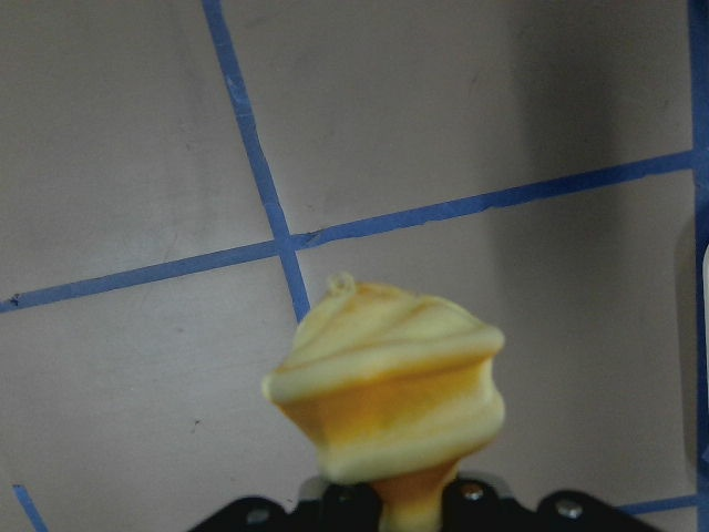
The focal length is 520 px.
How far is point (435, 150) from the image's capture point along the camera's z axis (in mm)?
285

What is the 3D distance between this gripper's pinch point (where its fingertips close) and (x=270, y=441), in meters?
0.22

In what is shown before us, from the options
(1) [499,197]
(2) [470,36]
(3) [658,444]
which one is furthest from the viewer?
(3) [658,444]

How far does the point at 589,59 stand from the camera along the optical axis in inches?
10.49

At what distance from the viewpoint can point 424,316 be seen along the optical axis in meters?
0.13

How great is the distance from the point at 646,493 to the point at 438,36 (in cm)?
33.2

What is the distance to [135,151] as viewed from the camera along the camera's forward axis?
0.962 feet

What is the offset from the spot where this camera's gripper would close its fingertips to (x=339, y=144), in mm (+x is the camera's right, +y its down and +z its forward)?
(-21, -125, 127)

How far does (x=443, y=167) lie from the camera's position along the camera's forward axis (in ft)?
0.95

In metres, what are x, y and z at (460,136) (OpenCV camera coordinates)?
(0.057, -0.071, 0.282)

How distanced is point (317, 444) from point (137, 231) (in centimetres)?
23.0

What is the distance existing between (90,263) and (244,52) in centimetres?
15.9

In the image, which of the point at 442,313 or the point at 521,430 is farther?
the point at 521,430

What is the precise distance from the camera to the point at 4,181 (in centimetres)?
30.2

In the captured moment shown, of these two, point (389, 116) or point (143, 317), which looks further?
point (143, 317)

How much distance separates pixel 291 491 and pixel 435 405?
283 mm

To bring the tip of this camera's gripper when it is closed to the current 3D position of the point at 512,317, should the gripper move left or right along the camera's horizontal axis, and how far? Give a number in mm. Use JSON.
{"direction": "right", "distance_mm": 84}

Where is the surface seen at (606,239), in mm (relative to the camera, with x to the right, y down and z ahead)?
(144, -15, 298)

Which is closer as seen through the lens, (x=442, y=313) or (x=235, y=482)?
(x=442, y=313)

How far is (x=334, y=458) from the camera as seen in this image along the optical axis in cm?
12.2

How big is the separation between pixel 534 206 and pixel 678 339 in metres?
0.13

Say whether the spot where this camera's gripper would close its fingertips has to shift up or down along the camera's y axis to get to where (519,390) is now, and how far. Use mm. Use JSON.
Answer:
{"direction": "down", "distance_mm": 23}

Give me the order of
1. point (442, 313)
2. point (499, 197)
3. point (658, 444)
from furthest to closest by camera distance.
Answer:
point (658, 444)
point (499, 197)
point (442, 313)

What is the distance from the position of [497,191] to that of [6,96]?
0.921 feet

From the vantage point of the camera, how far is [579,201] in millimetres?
291

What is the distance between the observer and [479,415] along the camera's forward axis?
4.88 inches

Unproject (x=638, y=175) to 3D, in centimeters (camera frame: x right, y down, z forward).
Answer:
(15.6, -5.0, 28.5)
